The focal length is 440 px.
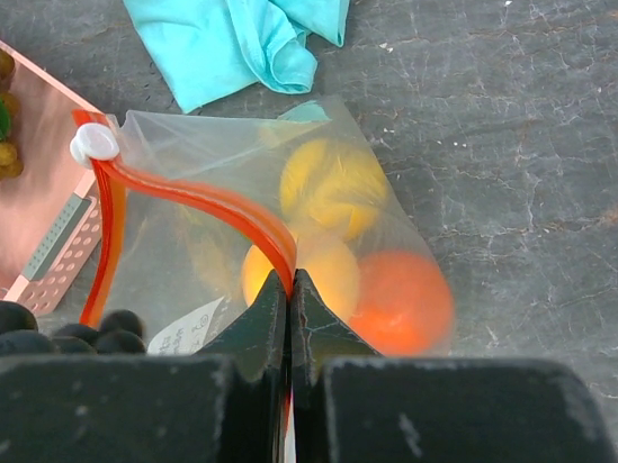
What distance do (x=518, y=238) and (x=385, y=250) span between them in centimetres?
11.1

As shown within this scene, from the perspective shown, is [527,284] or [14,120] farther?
[14,120]

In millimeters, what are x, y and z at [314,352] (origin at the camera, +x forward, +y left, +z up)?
(81, -1, -22)

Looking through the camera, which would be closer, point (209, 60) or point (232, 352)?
point (232, 352)

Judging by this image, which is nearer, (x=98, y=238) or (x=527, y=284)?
(x=527, y=284)

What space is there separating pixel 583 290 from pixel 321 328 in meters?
0.341

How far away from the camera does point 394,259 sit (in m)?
0.359

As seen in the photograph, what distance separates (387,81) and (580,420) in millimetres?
393

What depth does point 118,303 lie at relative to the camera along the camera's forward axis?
410mm

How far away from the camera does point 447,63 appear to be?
38.6cm

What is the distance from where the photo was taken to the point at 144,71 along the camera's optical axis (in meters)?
0.431

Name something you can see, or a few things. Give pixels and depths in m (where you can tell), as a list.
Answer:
- zipper (205, 202)
- zip-top bag (177, 262): 0.409 m

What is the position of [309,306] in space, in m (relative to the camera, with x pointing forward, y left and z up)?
(0.108, 0.000, -0.018)

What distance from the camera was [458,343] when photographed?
1.204 feet

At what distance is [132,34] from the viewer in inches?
17.17

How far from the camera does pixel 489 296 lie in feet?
1.201

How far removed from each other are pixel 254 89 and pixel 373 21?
124mm

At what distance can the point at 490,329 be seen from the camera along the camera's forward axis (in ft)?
1.194
